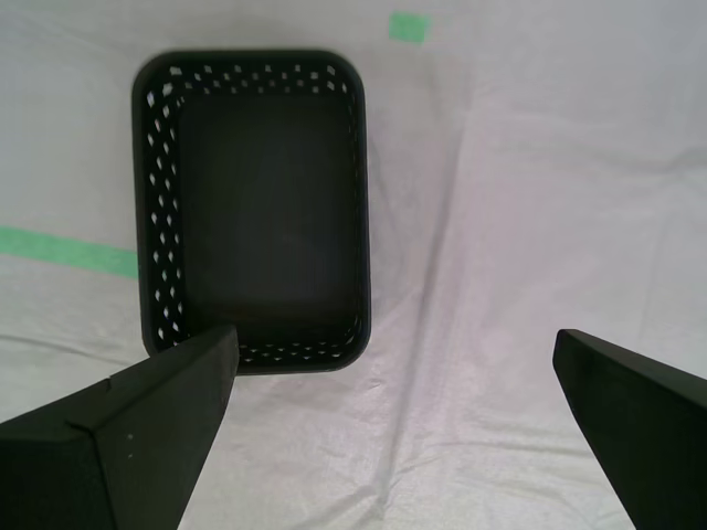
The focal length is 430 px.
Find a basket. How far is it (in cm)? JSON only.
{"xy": [249, 138], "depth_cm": 30.4}
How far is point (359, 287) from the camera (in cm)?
28.1
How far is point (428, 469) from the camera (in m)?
0.322
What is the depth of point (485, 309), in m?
0.320
